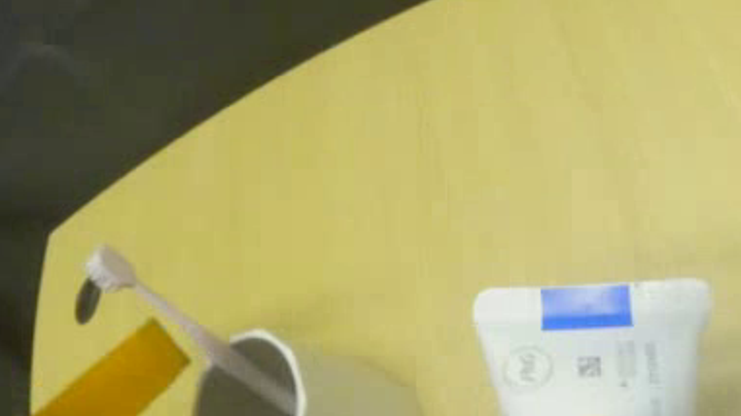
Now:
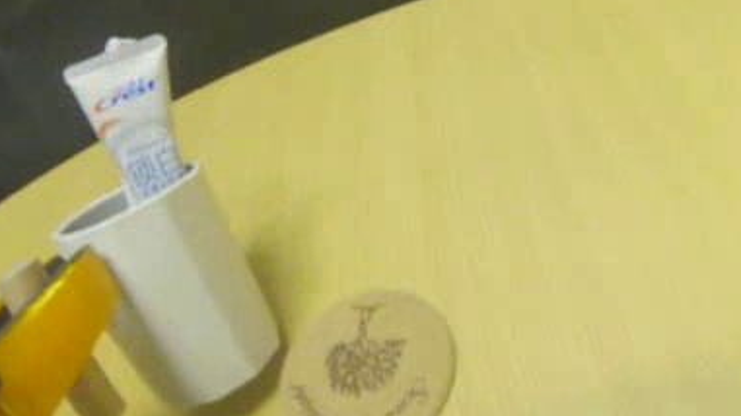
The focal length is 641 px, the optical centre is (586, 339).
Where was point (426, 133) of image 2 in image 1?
[606, 137]
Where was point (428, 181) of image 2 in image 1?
[625, 200]
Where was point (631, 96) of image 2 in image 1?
out of view
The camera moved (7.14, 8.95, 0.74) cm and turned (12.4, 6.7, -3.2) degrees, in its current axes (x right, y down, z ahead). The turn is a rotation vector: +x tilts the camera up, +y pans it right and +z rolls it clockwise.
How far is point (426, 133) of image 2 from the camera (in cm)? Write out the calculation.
Match in image 1: (606, 137)
Lens distortion: too large to triangulate
Depth by eye ≈ 36.5 cm
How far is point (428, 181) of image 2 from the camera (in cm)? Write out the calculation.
Match in image 1: (625, 200)
Lens distortion: too large to triangulate
Depth by eye ≈ 34.1 cm
